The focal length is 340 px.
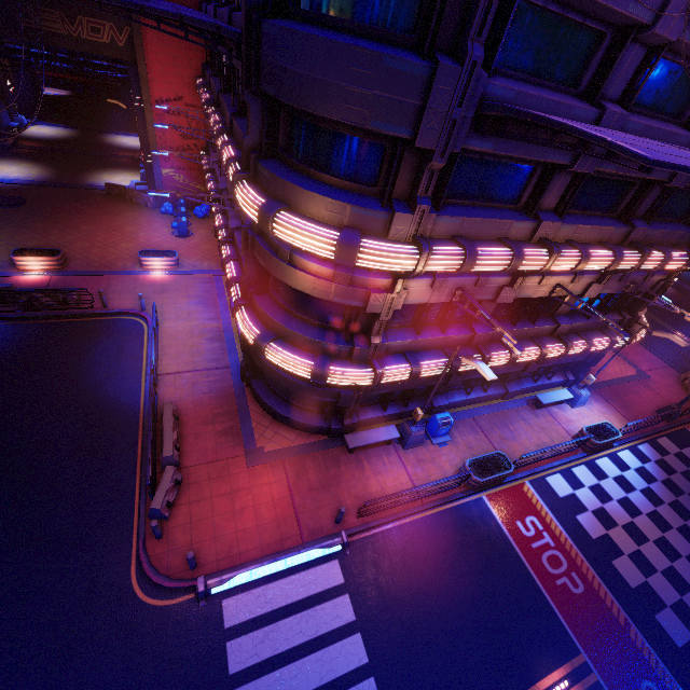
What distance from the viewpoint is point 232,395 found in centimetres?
1597

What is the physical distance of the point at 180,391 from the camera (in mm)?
15539

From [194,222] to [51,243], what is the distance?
9.41 m

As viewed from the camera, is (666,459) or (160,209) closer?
(666,459)

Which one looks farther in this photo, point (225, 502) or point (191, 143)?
point (191, 143)

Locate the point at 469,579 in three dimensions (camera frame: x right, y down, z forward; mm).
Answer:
(4447, 8374, 12320)

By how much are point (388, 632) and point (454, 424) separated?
9244 millimetres

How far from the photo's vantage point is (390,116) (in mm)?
7496

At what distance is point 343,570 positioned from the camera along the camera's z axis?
38.5 feet

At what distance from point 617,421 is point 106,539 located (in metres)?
25.2

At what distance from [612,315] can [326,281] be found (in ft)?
53.2

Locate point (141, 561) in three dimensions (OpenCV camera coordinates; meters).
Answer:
(-6.28, 6.68, 10.66)

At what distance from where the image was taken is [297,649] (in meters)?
10.0

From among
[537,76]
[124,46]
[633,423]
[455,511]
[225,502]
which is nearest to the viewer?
[537,76]

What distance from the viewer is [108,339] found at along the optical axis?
56.5 feet

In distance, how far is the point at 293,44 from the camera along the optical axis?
291 inches

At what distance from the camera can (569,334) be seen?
55.3ft

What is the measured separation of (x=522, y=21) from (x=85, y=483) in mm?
18334

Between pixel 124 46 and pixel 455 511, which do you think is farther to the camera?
pixel 124 46

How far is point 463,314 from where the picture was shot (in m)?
14.1

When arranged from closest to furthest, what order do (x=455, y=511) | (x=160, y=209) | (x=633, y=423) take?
(x=455, y=511)
(x=633, y=423)
(x=160, y=209)

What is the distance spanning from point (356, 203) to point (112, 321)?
1580 centimetres

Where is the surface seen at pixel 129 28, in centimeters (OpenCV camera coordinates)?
(-1404, -2065, 2252)
